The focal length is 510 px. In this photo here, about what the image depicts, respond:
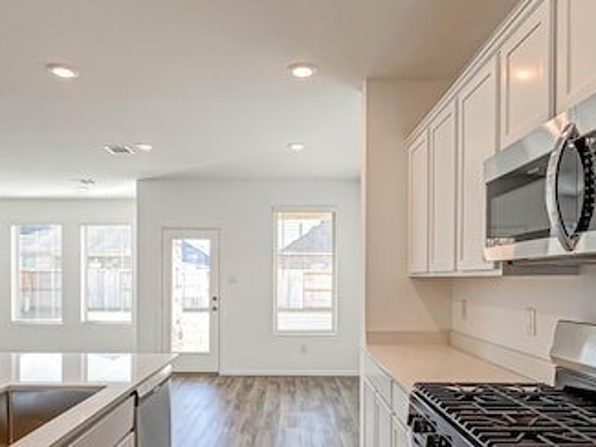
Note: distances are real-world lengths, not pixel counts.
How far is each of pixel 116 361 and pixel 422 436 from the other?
5.75 ft

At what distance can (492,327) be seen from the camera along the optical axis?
8.97 ft

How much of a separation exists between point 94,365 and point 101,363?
0.21 ft

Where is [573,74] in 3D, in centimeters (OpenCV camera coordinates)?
(78, -41, 154)

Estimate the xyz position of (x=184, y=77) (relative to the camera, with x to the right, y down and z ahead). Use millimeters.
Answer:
(-758, -943, 3497)

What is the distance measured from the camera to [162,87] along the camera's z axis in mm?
3638

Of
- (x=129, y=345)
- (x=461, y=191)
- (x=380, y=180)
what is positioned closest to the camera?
(x=461, y=191)

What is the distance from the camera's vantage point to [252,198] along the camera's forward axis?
7.11 meters

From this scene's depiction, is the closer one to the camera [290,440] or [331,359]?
[290,440]

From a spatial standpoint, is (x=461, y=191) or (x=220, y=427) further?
(x=220, y=427)

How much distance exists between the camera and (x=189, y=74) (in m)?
3.44

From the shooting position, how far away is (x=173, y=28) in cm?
282

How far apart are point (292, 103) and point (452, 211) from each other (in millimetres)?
1878

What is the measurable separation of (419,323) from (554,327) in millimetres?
1275

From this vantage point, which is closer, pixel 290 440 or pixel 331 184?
pixel 290 440

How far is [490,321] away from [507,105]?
4.14 feet

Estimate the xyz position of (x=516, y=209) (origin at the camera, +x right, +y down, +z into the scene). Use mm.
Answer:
(748, -38, 1802)

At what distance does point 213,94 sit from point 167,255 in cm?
364

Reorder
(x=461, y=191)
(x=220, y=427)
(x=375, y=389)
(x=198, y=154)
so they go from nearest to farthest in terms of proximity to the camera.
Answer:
(x=461, y=191) < (x=375, y=389) < (x=220, y=427) < (x=198, y=154)

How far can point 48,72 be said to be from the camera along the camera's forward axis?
11.1 feet

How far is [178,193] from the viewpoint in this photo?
708 cm

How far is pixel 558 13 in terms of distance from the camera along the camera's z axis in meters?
1.65

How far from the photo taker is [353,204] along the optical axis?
7069mm
